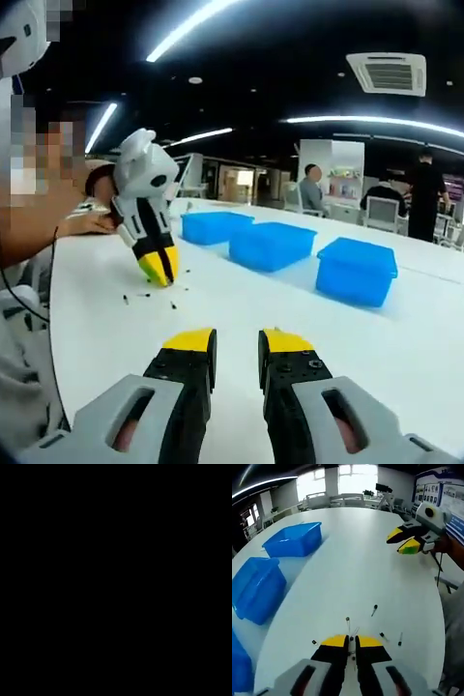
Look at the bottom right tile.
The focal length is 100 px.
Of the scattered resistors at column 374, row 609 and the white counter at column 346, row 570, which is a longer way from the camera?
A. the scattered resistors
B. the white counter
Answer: B
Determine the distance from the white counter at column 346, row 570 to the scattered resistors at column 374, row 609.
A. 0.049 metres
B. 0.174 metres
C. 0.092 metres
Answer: C
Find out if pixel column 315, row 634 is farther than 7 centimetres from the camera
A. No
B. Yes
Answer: B
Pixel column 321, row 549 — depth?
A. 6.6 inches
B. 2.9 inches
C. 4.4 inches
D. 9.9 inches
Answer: D
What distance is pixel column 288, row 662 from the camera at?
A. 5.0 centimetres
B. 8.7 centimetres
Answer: B
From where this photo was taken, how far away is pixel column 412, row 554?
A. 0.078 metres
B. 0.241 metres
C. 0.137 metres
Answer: B
